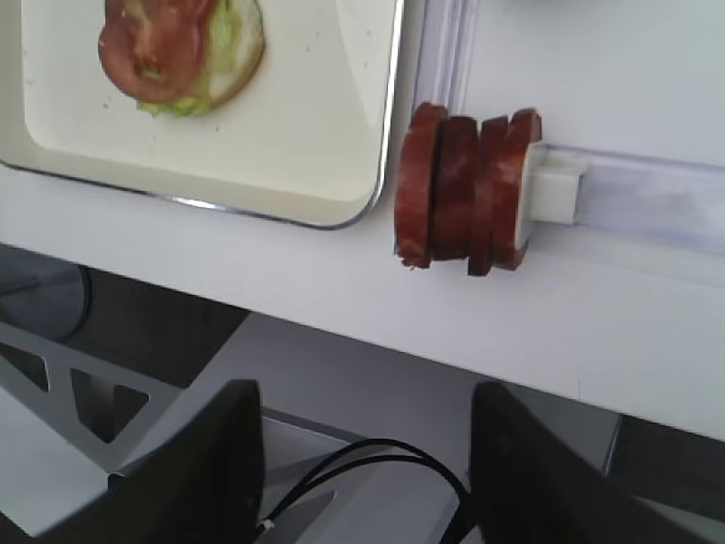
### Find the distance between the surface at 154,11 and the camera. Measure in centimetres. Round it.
It's roughly 29cm from the lens.

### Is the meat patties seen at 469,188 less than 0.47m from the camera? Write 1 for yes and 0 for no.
1

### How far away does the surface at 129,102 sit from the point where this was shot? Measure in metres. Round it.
Estimated at 0.34m.

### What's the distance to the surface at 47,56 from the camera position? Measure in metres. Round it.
I'd estimate 0.35m.

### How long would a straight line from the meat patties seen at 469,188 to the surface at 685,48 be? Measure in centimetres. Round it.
It comes to 10cm.

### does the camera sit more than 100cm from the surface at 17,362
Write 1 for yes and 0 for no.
0

